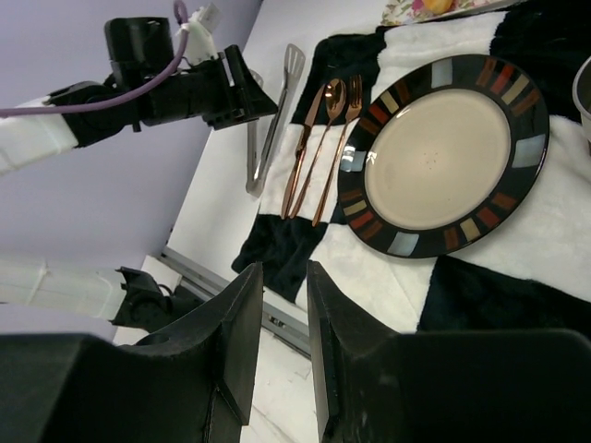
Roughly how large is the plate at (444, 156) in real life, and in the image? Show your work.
Real size ≈ 21.7 cm
Opposite edges: (350, 226), (536, 87)
Size in the image = √((536 - 350)² + (226 - 87)²) = 232 px
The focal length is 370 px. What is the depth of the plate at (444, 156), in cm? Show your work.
Distance from the camera = focal length · real size / size in the image = 370 · 21.7 / 232 = 34.6 cm
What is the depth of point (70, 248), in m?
0.73
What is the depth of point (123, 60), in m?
0.39
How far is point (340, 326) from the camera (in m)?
0.08
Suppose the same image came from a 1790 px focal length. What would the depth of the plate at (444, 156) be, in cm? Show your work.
Distance from the camera = focal length · real size / size in the image = 1790 · 21.7 / 232 = 167.4 cm
